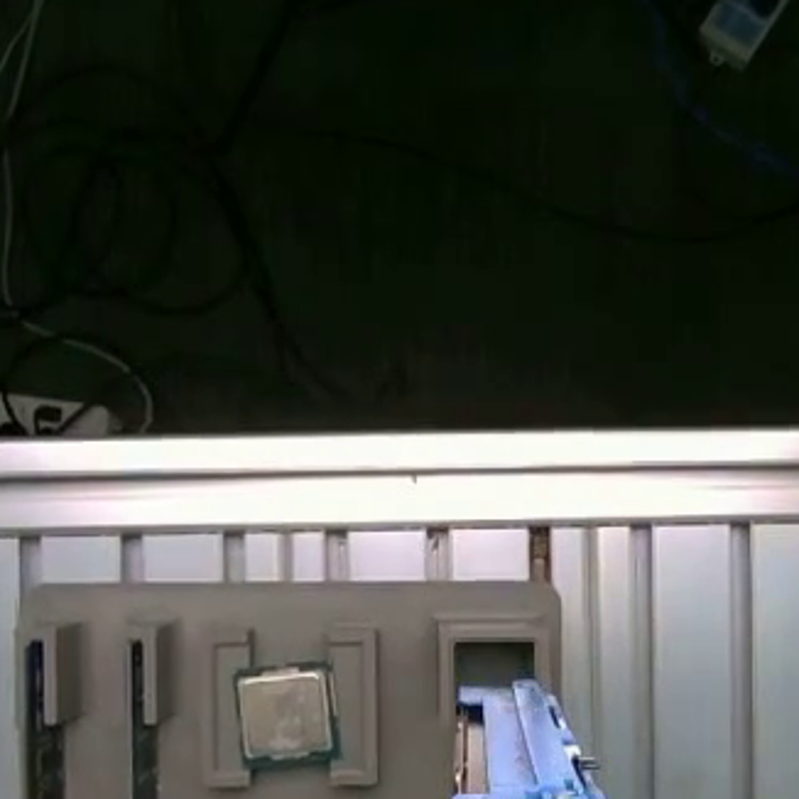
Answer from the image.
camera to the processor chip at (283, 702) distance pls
About 14.1 in.
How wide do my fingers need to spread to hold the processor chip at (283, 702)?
About 1.4 in.
